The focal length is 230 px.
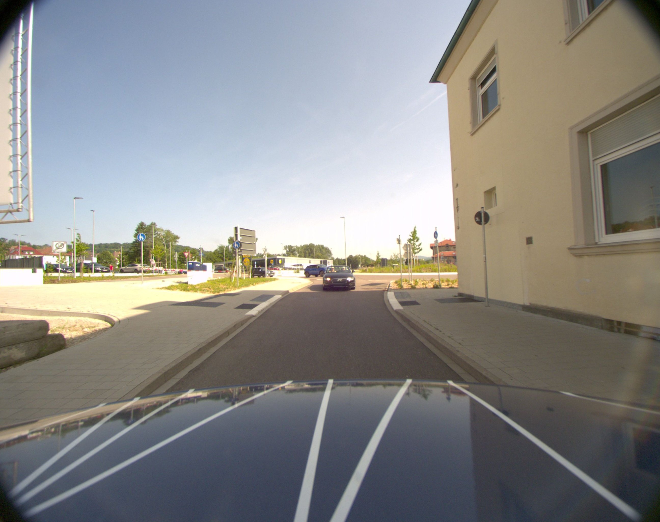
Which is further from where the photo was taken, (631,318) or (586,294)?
(586,294)

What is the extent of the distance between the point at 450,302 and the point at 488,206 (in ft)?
11.0

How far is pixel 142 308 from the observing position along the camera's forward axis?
759cm

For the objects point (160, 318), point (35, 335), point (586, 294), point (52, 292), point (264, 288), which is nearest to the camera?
point (35, 335)

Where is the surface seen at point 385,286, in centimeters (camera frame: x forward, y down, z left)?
(1495, 149, -347)

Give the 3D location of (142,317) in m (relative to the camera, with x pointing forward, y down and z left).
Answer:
(6.61, 1.52, 5.38)

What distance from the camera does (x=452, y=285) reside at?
13.1m

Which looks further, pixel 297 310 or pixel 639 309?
pixel 297 310

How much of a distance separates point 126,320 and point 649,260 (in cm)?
1065

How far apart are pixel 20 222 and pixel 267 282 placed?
13.9 m

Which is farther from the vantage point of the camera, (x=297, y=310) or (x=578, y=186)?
(x=297, y=310)

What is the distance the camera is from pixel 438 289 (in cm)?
1192

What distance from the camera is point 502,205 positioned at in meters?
6.22

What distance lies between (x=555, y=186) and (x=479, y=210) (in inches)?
96.1

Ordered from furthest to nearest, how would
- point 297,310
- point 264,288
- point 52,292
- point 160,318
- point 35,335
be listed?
1. point 264,288
2. point 52,292
3. point 297,310
4. point 160,318
5. point 35,335

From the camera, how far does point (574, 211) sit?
4.40 meters

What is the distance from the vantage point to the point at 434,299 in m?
9.15

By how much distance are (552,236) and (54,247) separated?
98.9ft

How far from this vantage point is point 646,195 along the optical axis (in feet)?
17.9

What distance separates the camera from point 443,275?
22518 mm

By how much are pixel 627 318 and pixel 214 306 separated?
402 inches

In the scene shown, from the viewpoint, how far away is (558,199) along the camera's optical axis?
470cm

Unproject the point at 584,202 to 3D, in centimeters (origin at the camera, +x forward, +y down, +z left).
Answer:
(429, -113, -468)
